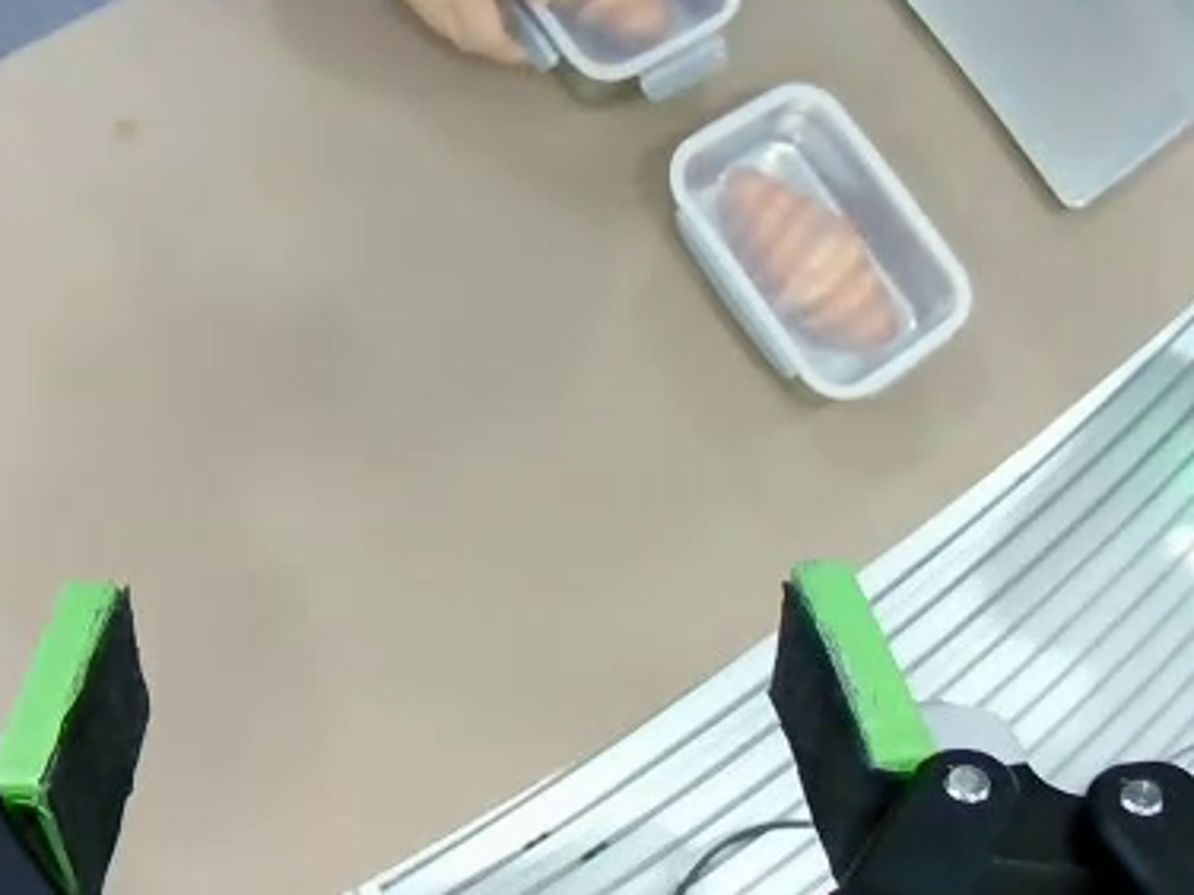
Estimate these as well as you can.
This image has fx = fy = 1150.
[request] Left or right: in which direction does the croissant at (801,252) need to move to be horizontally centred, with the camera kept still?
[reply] left
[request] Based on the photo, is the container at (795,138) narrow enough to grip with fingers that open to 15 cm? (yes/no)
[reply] no
